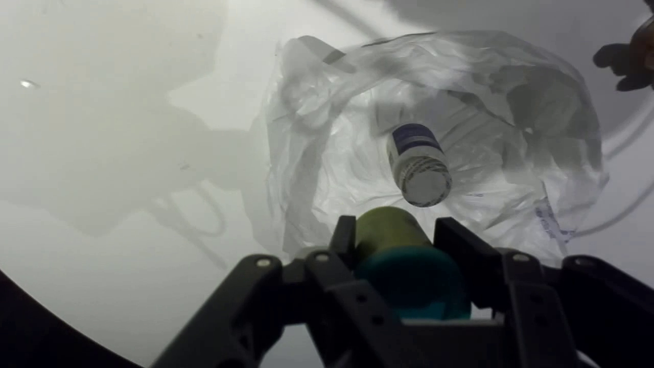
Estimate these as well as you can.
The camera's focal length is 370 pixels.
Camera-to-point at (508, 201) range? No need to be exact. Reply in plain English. 39 cm, roughly.
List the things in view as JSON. ["clear plastic bag", "white bottle with a dark blue label", "yellow-green and teal object", "black gripper", "white surface", "dark brown object at the edge"]
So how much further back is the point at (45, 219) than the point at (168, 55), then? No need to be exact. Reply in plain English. About 10 cm.
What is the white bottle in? A clear plastic bag.
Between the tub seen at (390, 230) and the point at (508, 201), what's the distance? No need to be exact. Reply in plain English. Close to 29 cm.
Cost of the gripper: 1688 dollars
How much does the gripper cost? The gripper costs 1688 dollars.
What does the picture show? A black gripper holds a yellow-green and teal object over an open plastic bag with a small white bottle inside, on a white surface.
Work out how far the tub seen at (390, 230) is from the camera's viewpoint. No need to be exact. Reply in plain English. Close to 15 cm.
